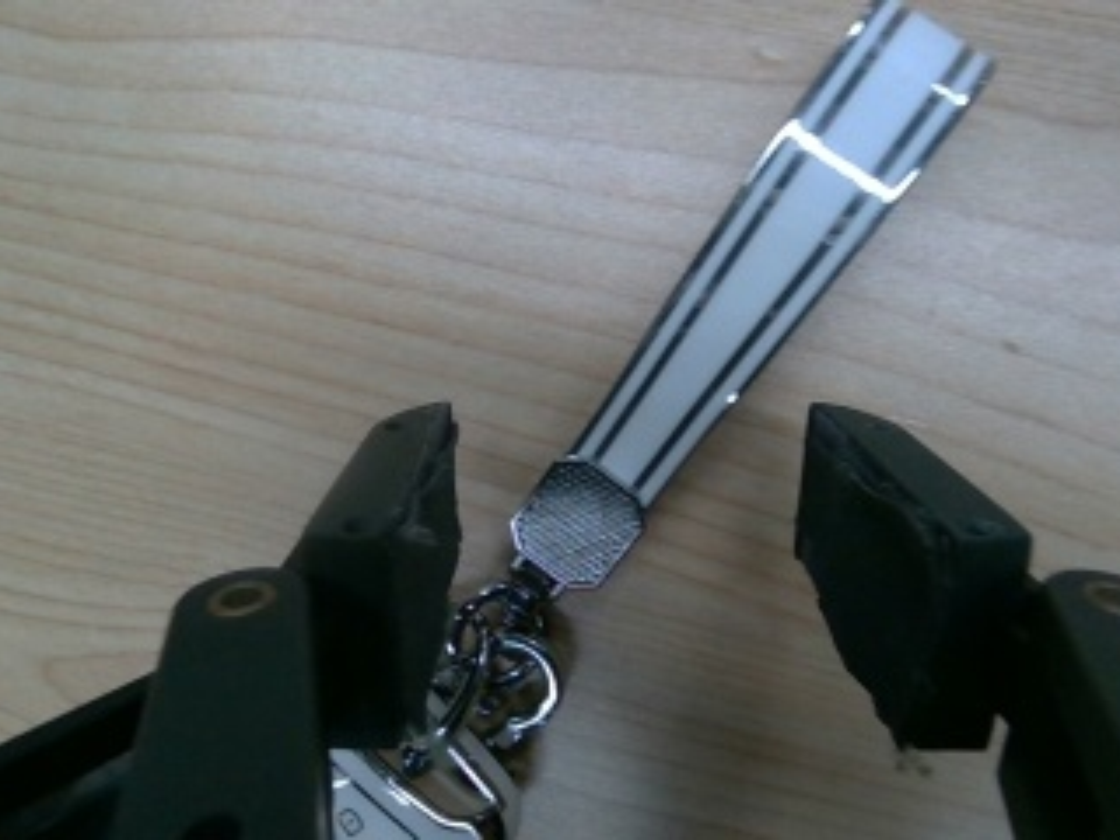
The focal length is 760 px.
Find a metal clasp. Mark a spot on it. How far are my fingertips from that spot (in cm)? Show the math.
Where the fingertips would meet: at (629, 463), depth ≈ 11.2 cm
Metal clasp: at (582, 523), depth ≈ 11.4 cm
Ahead = object depth - fingertip depth = 11.4 - 11.2 = 0.2 cm
Right of the fingertips ≈ -0.7 cm
Down from the fingertips ≈ 0.9 cm
Total distance = sqrt(ahead^2 + right^2 + down^2) = sqrt(0.2^2 + (-0.7)^2 + 0.9^2) = 1.2 cm
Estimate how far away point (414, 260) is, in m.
0.122
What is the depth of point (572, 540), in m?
0.114
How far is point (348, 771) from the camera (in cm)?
10.2
